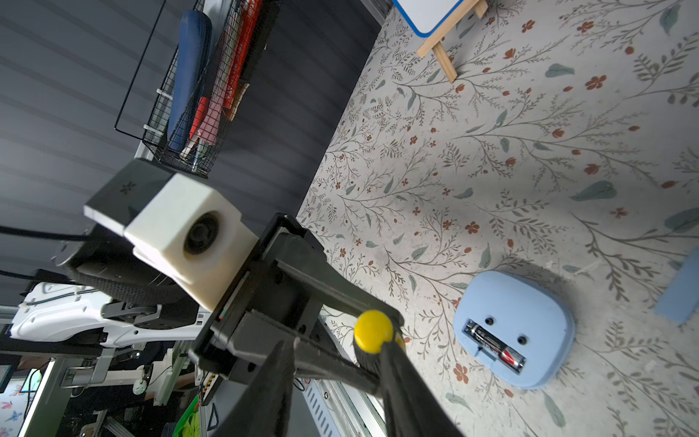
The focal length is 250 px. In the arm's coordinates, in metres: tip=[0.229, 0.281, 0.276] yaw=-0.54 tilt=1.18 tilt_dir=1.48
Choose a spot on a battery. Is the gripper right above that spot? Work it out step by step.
Battery: at (495, 346)
Where the gripper would land: (371, 355)
Offset right in the image: about -0.017 m, ignoring height (the point only appears right of the landing spot because of the viewpoint)
Offset up in the image: about 0.013 m
Image right, in the arm's axes = (cos(yaw), sin(yaw)) = (cos(-0.54), sin(-0.54)) = (0.858, -0.514)
Image up, in the arm's axes = (-sin(yaw), cos(yaw)) = (0.514, 0.858)
Move = offset right * image right + offset up * image up = -0.017 * (0.858, -0.514) + 0.013 * (0.514, 0.858) = (-0.008, 0.020) m
Target = tip + move = (0.229, 0.281) + (-0.008, 0.020) = (0.221, 0.301) m
Length of the move = sqrt((-0.008)^2 + 0.020^2) = 0.022 m
Lined up (within 0.02 m)? 0.022 >= 0.02, so no
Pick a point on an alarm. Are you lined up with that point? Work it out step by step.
Alarm: at (529, 303)
Where the gripper would land: (371, 355)
Offset right in the image: about 0.023 m
Offset up in the image: about 0.047 m
Image right, in the arm's axes = (cos(yaw), sin(yaw)) = (cos(-0.54), sin(-0.54)) = (0.858, -0.514)
Image up, in the arm's axes = (-sin(yaw), cos(yaw)) = (0.514, 0.858)
Move = offset right * image right + offset up * image up = 0.023 * (0.858, -0.514) + 0.047 * (0.514, 0.858) = (0.044, 0.029) m
Target = tip + move = (0.229, 0.281) + (0.044, 0.029) = (0.273, 0.310) m
Length of the move = sqrt(0.044^2 + 0.029^2) = 0.053 m
Lined up (within 0.02 m)? 0.053 >= 0.02, so no
